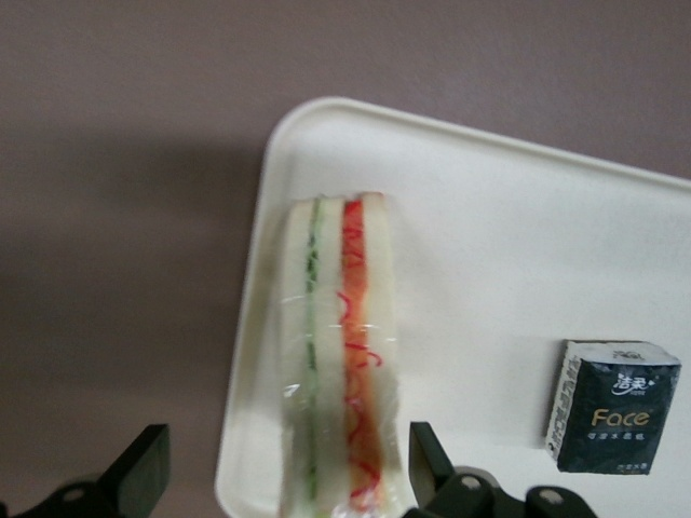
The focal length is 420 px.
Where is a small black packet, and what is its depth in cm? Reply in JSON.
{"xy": [611, 407], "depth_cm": 22.9}
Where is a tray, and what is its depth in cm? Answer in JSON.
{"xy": [487, 269], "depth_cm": 23.8}
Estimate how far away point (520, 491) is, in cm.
27.8
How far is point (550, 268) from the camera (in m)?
0.24
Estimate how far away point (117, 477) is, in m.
0.11
